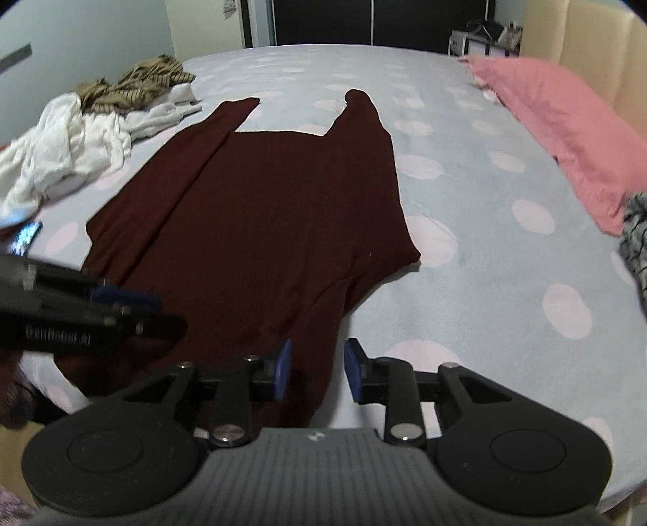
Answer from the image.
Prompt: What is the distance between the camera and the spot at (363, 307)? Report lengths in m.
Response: 0.248 m

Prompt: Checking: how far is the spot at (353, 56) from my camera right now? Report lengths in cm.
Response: 95.3 cm

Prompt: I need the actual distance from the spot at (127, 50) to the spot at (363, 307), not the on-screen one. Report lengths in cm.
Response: 257.6 cm

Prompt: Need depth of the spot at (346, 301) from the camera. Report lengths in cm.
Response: 24.6 cm

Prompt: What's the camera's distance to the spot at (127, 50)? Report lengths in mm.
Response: 1468 mm

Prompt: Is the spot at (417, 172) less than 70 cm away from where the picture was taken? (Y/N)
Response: Y

